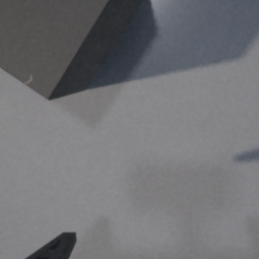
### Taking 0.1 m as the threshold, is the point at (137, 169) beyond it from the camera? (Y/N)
Y

